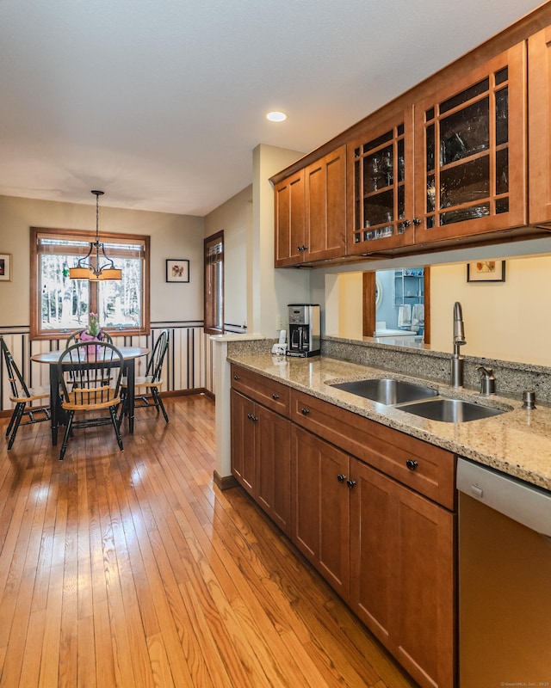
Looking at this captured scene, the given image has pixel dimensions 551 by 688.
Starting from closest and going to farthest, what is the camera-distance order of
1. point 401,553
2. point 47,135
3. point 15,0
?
point 401,553 < point 15,0 < point 47,135

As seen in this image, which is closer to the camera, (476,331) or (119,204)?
(476,331)

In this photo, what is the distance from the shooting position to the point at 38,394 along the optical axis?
13.2 ft

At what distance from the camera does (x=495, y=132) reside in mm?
1528

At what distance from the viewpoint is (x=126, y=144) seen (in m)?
3.24

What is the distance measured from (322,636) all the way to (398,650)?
0.34 m

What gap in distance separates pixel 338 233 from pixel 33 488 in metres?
2.74

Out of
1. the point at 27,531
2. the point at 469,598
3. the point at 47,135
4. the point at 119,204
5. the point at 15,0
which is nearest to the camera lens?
the point at 469,598

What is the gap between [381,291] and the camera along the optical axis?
15.5 feet

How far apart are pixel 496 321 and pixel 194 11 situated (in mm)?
3062

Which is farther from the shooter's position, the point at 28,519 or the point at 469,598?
the point at 28,519

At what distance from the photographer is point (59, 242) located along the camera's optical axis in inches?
200

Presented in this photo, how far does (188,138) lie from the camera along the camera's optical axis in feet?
10.2

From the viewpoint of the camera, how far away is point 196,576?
1976 millimetres

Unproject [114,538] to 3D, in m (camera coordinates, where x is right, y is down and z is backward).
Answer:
(-0.91, 1.09, -2.30)

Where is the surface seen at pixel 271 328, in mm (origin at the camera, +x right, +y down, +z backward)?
(-30, -124, -3203)

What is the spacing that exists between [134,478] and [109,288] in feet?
10.2

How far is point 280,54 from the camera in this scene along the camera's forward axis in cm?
207

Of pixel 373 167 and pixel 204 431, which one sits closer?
pixel 373 167

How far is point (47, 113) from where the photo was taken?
2.72 meters

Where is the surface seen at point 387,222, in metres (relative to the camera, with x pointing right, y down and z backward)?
(0.57, -0.61, -2.06)

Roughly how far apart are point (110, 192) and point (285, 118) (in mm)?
2632

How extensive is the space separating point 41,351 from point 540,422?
5.24 m
